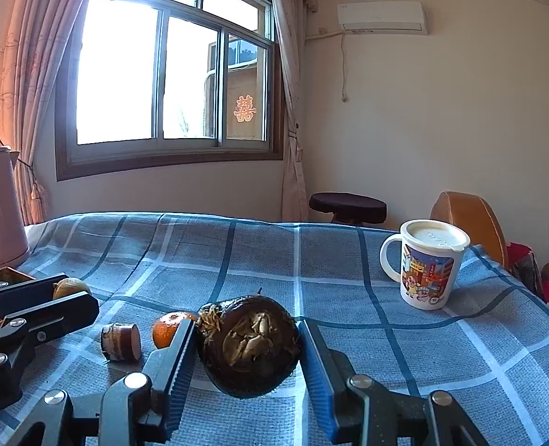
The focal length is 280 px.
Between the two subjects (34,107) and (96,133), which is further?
(96,133)

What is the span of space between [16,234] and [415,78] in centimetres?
263.6

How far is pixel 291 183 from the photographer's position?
2474 mm

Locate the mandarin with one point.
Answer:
(171, 327)

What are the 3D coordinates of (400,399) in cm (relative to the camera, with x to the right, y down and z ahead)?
(4.0, 5.2, 6.8)

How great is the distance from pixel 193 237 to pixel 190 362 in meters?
0.36

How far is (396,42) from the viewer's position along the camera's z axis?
6.388ft

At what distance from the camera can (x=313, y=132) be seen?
8.430ft

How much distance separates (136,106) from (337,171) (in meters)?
1.77

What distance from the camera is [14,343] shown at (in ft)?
0.23

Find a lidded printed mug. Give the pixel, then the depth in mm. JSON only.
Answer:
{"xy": [427, 263], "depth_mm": 305}

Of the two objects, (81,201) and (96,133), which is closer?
(81,201)

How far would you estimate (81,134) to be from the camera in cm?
109.8

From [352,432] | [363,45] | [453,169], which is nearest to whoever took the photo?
[352,432]

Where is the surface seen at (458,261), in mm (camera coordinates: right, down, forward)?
(230, 40, 296)

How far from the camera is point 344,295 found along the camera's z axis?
0.36m

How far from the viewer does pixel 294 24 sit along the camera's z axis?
2040 mm

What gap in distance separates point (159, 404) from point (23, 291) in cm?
11.9

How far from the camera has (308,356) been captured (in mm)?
96
